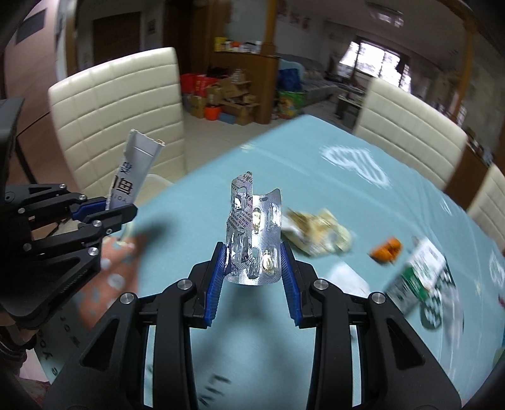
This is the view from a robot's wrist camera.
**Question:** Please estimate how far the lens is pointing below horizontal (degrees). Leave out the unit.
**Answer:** 47

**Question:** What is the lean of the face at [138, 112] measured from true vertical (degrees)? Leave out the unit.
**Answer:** 6

